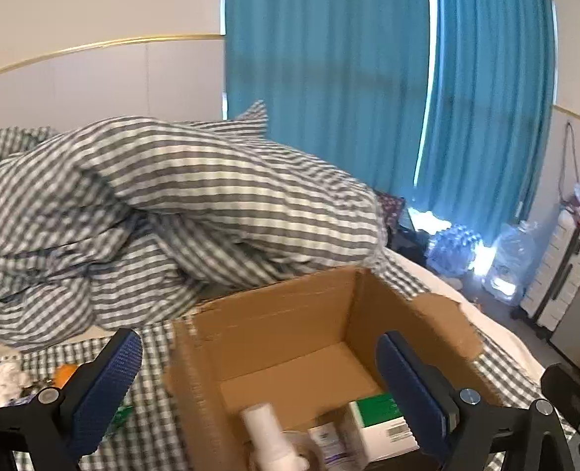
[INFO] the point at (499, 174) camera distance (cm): 172
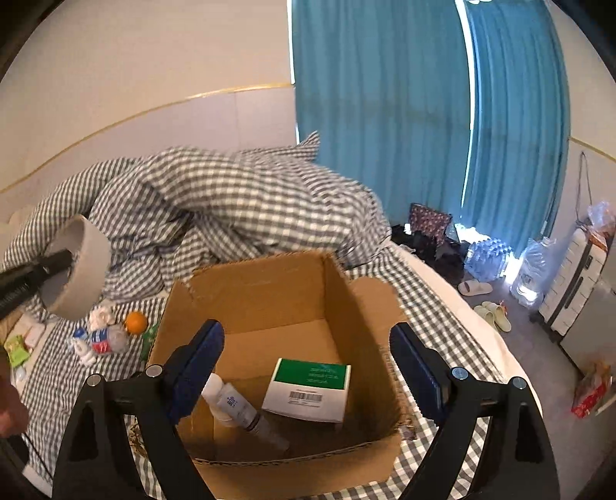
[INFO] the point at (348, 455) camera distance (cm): 13
